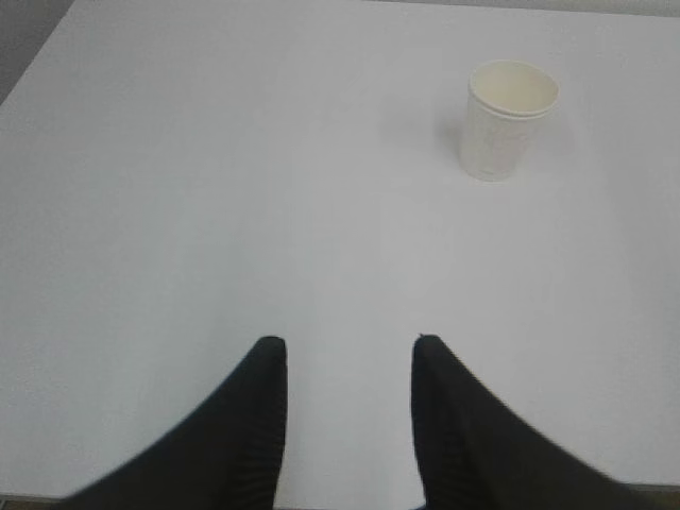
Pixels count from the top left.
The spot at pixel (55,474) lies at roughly 31 cm from the camera.
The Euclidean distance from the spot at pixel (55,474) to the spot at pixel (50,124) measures 33 cm.
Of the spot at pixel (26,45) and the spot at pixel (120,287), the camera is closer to the spot at pixel (120,287).
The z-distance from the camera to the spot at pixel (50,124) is 50 cm.
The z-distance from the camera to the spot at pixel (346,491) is 31 cm.
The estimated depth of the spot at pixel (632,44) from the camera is 61 cm.
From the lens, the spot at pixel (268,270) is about 41 cm away.
